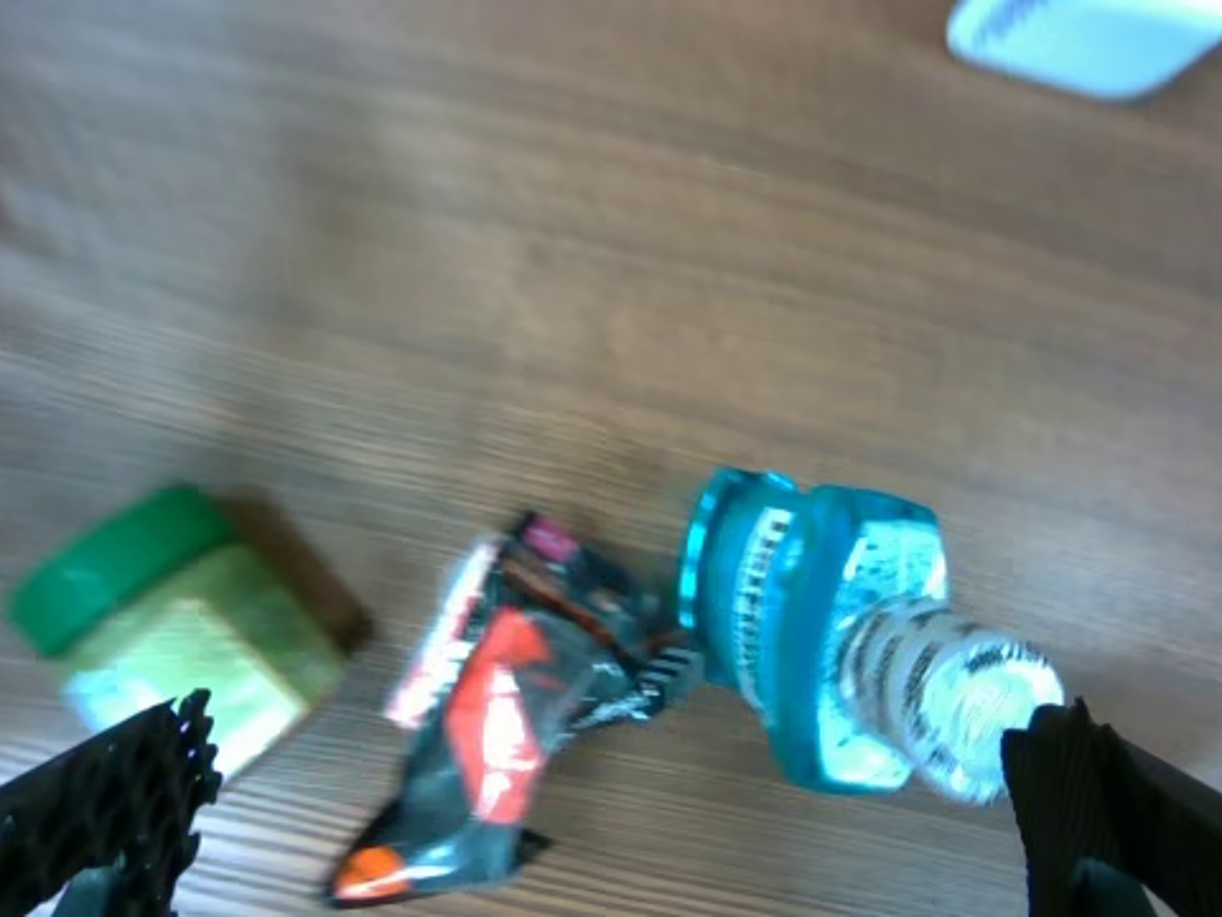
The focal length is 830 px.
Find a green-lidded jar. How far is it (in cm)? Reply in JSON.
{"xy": [156, 610], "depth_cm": 23.7}
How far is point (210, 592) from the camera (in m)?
0.245
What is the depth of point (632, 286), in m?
0.315
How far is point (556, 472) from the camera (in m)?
0.314
